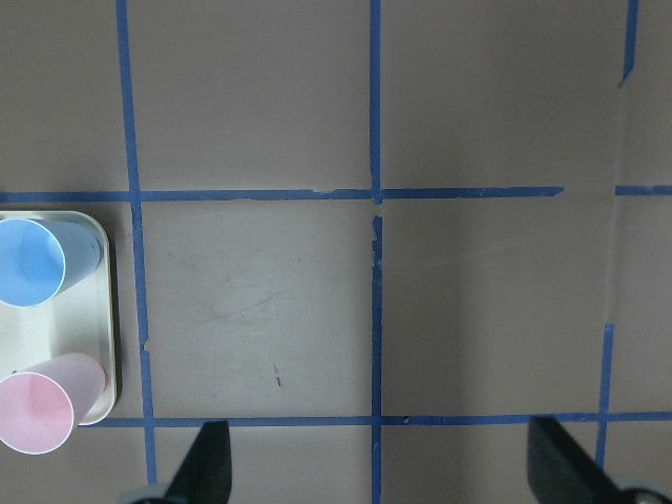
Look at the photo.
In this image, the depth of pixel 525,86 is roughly 46.9 cm.
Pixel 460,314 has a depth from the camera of 50.0 cm.
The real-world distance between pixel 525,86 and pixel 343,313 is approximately 28.5 cm.
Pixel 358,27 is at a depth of 46.2 cm.
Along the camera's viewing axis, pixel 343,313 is 50.0 cm out.
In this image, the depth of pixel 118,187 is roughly 48.2 cm.
